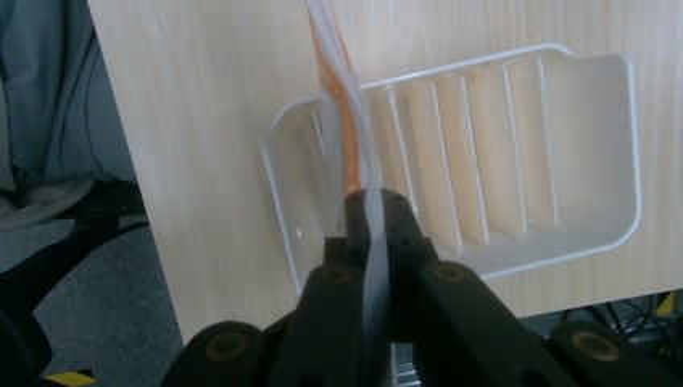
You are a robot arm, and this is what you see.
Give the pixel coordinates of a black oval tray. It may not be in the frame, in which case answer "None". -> None
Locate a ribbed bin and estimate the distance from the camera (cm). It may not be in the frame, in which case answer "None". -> (564, 145), 28.4 cm
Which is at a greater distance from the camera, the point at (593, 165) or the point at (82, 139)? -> The point at (82, 139).
